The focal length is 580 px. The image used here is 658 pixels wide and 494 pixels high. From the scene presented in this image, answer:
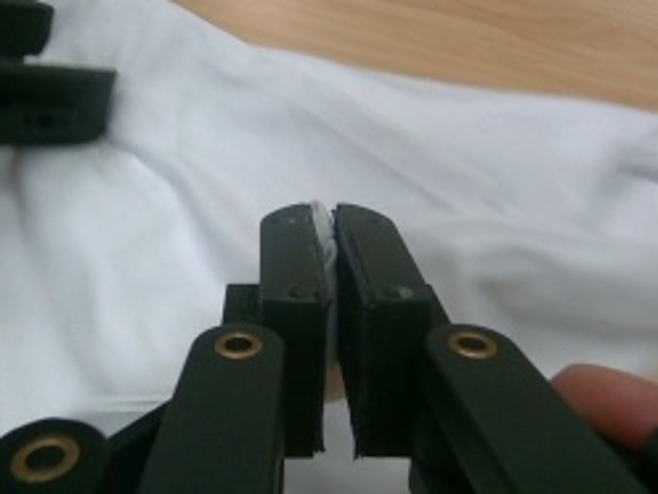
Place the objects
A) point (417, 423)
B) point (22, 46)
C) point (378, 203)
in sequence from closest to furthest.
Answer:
point (417, 423) → point (378, 203) → point (22, 46)

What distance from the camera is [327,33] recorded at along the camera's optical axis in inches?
8.56

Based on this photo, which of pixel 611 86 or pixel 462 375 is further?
pixel 611 86

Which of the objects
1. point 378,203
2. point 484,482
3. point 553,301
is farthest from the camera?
point 378,203

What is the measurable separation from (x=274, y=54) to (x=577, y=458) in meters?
0.167

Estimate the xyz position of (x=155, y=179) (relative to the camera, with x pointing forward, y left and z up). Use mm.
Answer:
(170, 53, 21)

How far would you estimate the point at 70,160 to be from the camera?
0.174 metres

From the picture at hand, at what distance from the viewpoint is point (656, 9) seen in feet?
0.710

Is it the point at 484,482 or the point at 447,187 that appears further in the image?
the point at 447,187

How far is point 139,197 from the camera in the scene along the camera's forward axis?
16.7 centimetres

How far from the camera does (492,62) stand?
206mm

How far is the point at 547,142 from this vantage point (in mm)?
172

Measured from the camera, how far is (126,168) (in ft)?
0.564

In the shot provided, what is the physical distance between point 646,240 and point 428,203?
53 mm

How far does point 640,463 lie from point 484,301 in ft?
0.267

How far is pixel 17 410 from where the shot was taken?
13.6 centimetres

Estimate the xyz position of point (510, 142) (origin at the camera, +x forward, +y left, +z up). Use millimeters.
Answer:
(174, -53, 31)

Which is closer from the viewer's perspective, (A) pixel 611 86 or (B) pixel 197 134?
(B) pixel 197 134

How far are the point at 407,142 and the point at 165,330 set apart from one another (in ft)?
0.288

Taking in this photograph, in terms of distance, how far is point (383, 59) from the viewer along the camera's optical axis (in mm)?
208

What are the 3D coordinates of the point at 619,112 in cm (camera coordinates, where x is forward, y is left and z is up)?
(17.5, -8.5, 4.0)

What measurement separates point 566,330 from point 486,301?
1.8cm

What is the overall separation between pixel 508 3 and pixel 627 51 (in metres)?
0.046
